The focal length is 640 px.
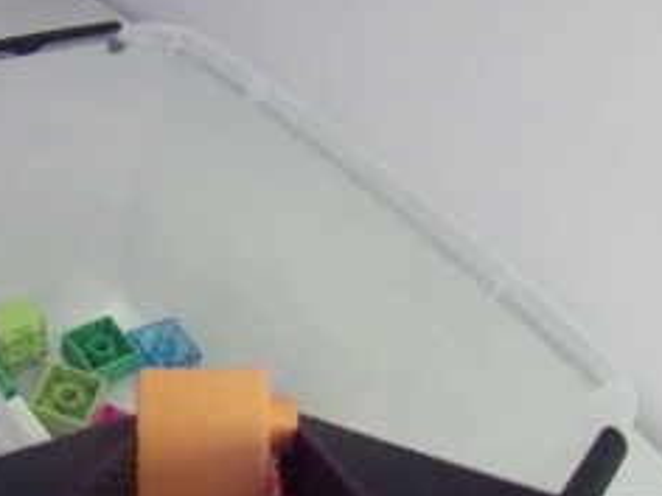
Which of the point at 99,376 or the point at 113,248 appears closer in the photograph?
the point at 99,376

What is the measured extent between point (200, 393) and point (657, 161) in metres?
0.440

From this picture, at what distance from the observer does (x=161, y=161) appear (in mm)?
333

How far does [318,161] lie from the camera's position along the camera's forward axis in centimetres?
27.8

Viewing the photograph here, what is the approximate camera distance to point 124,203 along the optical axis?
1.134ft

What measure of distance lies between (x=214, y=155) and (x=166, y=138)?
35mm

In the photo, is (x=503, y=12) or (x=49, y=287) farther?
(x=503, y=12)

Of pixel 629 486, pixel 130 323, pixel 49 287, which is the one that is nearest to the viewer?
pixel 49 287

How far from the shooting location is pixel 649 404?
47.7 cm

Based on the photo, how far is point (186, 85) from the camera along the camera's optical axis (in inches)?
12.20

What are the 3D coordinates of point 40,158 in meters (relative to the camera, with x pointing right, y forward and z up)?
(-0.140, 0.286, 0.045)

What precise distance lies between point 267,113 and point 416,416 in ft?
0.497

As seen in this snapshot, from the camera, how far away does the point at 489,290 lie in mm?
241

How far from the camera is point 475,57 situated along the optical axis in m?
0.497

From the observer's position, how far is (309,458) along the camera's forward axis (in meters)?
0.080

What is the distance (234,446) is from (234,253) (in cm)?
23.9

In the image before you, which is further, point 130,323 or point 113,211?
point 130,323

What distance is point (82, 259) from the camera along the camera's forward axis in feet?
1.134

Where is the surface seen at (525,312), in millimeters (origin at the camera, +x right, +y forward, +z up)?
(74, 233, -24)

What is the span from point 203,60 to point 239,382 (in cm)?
24.7

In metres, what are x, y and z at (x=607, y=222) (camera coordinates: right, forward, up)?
(0.217, 0.467, 0.020)

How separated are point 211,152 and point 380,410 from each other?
0.489ft

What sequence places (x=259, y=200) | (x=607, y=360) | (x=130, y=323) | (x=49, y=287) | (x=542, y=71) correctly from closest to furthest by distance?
(x=607, y=360)
(x=259, y=200)
(x=49, y=287)
(x=130, y=323)
(x=542, y=71)
